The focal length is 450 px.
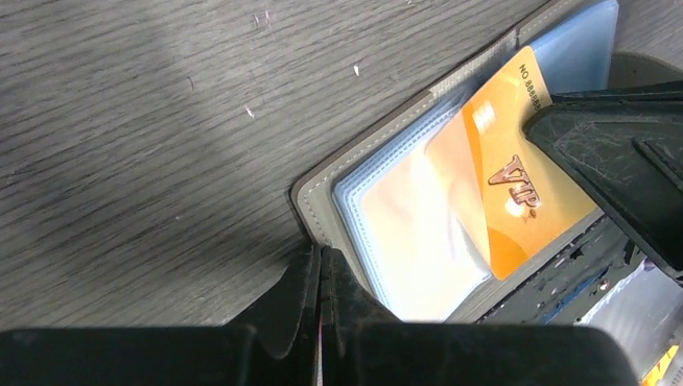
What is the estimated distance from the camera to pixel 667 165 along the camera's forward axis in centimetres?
16.3

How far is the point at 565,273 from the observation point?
31.1 cm

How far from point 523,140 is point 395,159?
62 mm

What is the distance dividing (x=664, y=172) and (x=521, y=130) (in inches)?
2.00

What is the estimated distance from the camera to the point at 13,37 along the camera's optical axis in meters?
0.079

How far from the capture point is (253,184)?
12.5cm

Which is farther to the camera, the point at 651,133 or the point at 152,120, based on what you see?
the point at 651,133

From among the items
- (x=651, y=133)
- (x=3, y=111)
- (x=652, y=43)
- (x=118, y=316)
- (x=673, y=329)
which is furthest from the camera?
(x=673, y=329)

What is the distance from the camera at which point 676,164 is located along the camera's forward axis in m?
0.163

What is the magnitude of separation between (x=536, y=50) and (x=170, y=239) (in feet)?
0.475

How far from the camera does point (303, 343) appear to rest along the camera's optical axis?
0.074 m

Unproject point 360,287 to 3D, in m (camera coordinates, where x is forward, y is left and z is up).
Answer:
(0.104, -0.004, -0.022)

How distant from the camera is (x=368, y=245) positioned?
0.521 ft

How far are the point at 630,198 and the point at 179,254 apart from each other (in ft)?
0.540

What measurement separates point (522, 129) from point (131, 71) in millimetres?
142

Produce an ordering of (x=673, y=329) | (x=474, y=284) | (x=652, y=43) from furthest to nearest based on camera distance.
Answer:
(x=673, y=329)
(x=652, y=43)
(x=474, y=284)

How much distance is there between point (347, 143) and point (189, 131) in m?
0.050

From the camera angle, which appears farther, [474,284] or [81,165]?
[474,284]

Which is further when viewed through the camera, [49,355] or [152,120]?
[152,120]

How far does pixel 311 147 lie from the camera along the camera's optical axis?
5.21 inches

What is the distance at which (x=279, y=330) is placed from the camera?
0.256 feet

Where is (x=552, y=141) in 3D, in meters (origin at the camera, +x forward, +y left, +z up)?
(0.173, -0.080, 0.019)

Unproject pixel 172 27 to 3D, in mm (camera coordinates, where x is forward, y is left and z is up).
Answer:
(95, 36, 35)
